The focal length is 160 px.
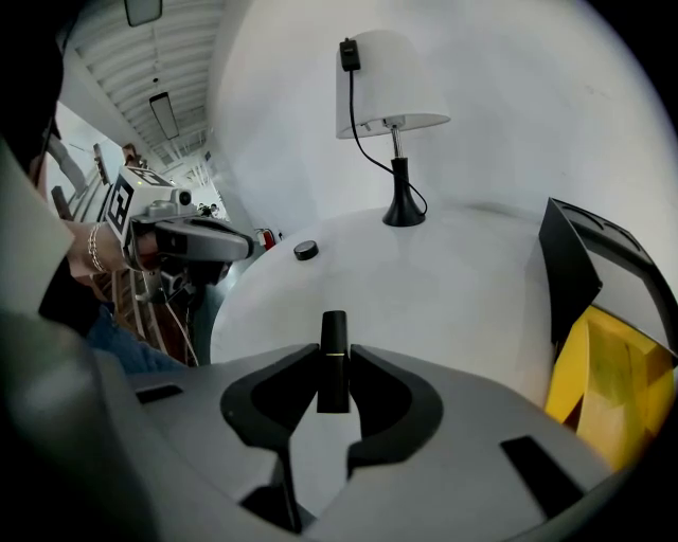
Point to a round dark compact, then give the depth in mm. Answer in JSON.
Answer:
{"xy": [306, 249], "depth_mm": 310}

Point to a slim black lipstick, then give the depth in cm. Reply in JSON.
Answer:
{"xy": [333, 337], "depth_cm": 11.6}

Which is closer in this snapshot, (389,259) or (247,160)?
(389,259)

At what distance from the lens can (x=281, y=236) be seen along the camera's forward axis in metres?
1.568

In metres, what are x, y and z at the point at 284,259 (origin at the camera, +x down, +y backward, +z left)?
(-0.013, -0.338, 0.115)

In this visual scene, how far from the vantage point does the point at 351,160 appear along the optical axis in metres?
0.525

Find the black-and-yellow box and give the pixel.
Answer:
(593, 360)

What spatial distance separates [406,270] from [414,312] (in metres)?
0.074

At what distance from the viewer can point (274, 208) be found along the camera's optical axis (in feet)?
4.262

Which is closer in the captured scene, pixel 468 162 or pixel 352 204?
pixel 468 162

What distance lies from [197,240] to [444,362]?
253mm

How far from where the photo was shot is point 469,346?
0.115m

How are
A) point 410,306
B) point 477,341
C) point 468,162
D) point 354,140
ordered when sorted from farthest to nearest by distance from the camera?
point 354,140, point 468,162, point 410,306, point 477,341

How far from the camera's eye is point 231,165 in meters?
1.615

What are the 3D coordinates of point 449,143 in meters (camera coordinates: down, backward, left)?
(-0.299, -0.282, -0.274)

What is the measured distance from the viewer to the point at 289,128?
24.77 inches

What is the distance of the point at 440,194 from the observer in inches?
14.86

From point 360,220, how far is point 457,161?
0.964 ft

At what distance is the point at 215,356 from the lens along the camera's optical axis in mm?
172

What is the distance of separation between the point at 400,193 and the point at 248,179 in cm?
170.9
